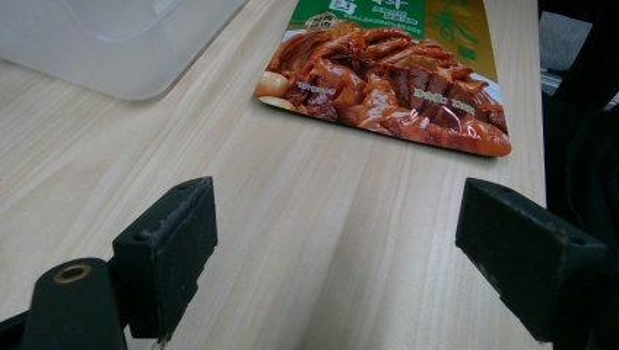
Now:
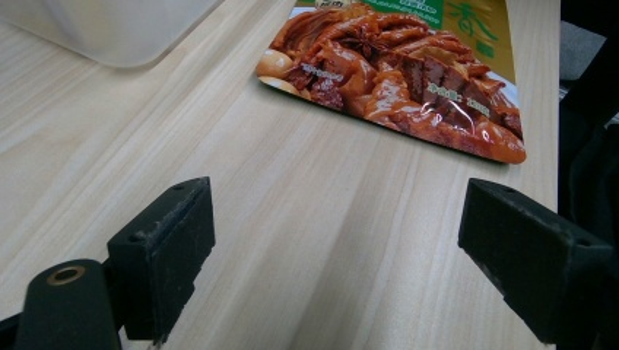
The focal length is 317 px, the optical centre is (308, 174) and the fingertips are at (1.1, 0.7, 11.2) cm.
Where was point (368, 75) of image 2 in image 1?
[358, 87]
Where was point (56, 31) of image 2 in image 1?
[76, 73]
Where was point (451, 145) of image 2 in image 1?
[440, 144]
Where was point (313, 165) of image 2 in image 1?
[313, 173]
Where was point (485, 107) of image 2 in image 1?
[470, 106]
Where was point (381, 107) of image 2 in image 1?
[373, 115]
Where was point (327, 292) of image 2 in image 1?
[335, 286]
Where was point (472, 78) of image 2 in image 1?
[456, 80]
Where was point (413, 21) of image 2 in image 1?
[397, 33]
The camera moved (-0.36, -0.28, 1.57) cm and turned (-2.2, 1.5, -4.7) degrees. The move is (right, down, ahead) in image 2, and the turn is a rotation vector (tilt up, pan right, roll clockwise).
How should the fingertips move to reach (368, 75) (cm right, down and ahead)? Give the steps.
Match in image 1: (358, 87)
Lens distortion: small
Without the rotation = (358, 87) rotated by (2.2, -1.5, 4.7) degrees = (358, 78)
Disparity in x = 358 - 368 = -10 px
Pixels from centre = 358 - 308 = 50 px
Depth = (focal length · move right - pixels from centre · move ahead) / disparity = (317 · (-0.36) - 50 · 1.57) / (-10) = (-114.12 - 78.5) / (-10) = -192.62 / (-10) = 19.3 cm
Right of the camera = (x - centre x) · depth / focal length = (368 - 308) · 19.3 / 317 = 3.7 cm
Down from the camera = (y - centre y) · depth / focal length = (75 - 174) · 19.3 / 317 = -6.0 cm
Offset = (right, down, depth) - fingertips = (3.7, -6.0, 19.3) - (1.1, 0.7, 11.2) = (2.6, -6.7, 8.1) cm
Between the fingers? no
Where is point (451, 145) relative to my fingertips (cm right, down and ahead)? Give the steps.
Match in image 1: (440, 144)
Lens distortion: small
Without the rotation = (440, 144) rotated by (2.2, -1.5, 4.7) degrees = (433, 143)
Disparity in x = 433 - 451 = -18 px
Pixels from centre = 433 - 308 = 125 px
Depth = (focal length · move right - pixels from centre · move ahead) / disparity = (317 · (-0.36) - 125 · 1.57) / (-18) = (-114.12 - 196.25) / (-18) = -310.37 / (-18) = 17.2 cm
Right of the camera = (x - centre x) · depth / focal length = (451 - 308) · 17.2 / 317 = 7.8 cm
Down from the camera = (y - centre y) · depth / focal length = (145 - 174) · 17.2 / 317 = -1.6 cm
Offset = (right, down, depth) - fingertips = (7.8, -1.6, 17.2) - (1.1, 0.7, 11.2) = (6.7, -2.3, 6.0) cm
Between the fingers? no
